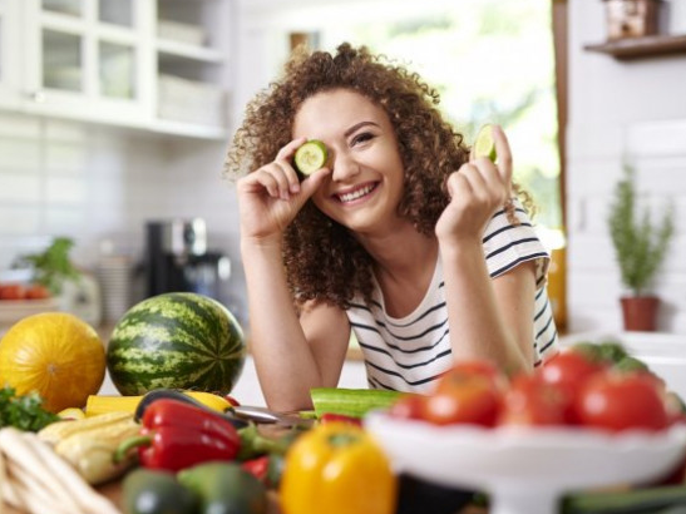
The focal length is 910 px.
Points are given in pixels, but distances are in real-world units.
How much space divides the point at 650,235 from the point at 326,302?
5.55ft

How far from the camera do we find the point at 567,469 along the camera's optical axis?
641 mm

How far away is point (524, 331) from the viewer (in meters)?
1.62

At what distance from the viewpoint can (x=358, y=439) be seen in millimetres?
791

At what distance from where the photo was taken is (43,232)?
12.3 feet

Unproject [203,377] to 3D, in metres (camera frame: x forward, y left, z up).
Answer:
(1.75, 0.27, -0.23)

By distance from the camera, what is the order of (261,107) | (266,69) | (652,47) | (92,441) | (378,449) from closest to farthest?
(378,449)
(92,441)
(261,107)
(652,47)
(266,69)

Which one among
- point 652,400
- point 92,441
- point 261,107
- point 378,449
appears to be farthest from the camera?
point 261,107

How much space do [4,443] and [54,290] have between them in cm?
251

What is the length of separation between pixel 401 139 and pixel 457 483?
4.08ft

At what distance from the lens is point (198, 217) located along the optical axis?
436 centimetres

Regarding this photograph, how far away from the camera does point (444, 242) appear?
1314 mm

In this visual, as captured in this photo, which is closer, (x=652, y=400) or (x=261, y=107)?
(x=652, y=400)

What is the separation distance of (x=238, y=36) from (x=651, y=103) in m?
1.90

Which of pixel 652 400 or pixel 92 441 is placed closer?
pixel 652 400

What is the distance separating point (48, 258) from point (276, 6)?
1513 mm

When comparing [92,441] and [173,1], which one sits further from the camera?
[173,1]

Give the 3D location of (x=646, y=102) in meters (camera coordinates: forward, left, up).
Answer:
(3.24, -1.08, 0.55)

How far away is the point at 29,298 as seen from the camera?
10.1ft

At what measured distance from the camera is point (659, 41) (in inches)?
120

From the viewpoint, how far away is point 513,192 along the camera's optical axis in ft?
6.43

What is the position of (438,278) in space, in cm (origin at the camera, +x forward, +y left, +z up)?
(187, -20, -5)

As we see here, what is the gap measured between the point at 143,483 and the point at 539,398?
1.32ft
